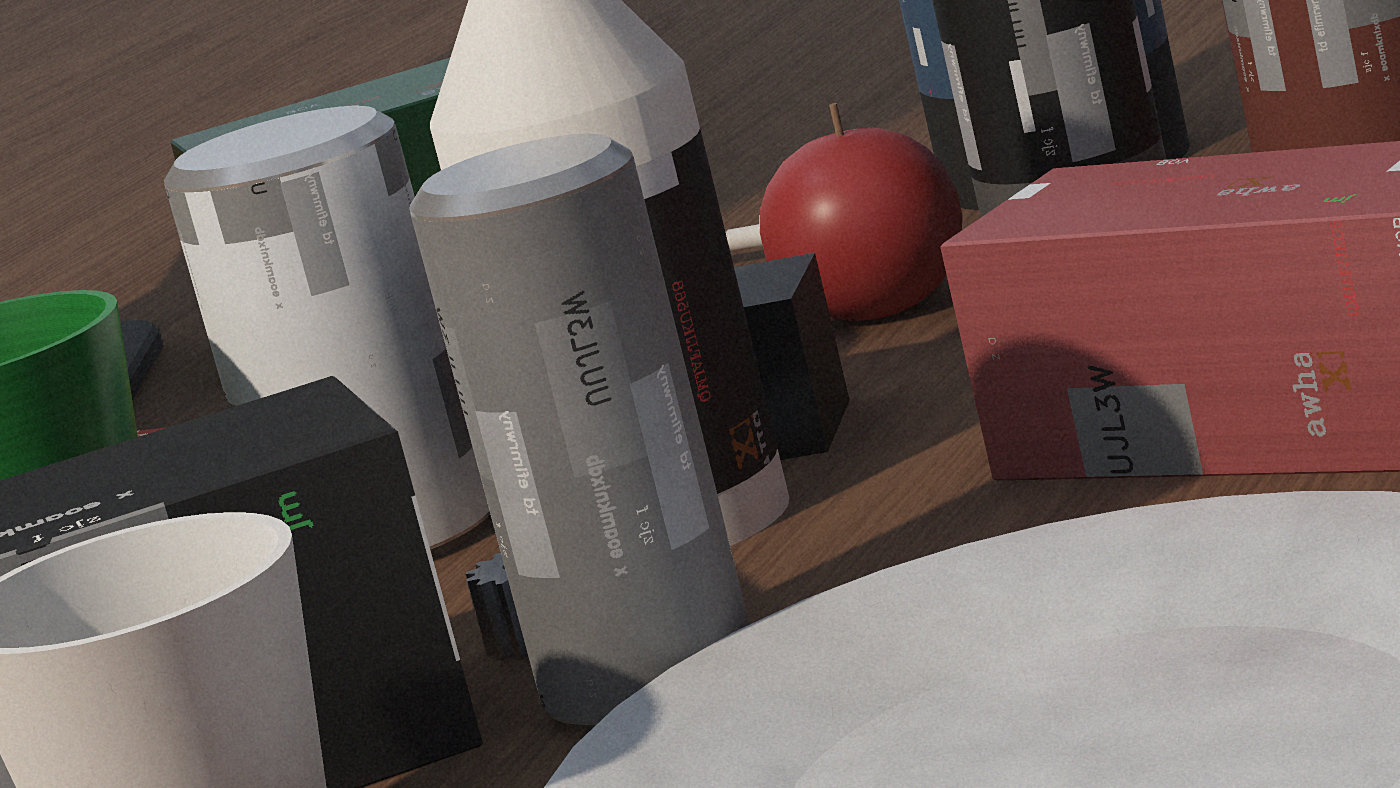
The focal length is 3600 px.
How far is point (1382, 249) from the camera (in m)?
0.87
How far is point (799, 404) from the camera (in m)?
1.01
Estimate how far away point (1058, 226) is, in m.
0.93
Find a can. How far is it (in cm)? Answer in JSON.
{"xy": [579, 416], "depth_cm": 81.9}
